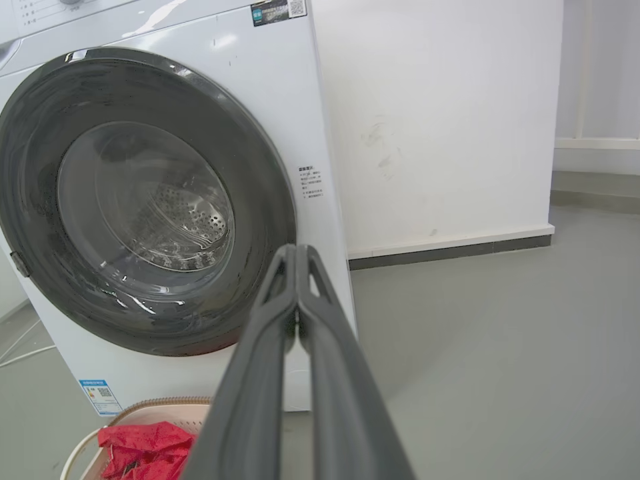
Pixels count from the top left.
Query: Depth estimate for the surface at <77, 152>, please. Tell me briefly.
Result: Around 47.3 cm.
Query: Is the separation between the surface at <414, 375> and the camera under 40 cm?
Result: no
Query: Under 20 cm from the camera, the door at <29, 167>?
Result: no
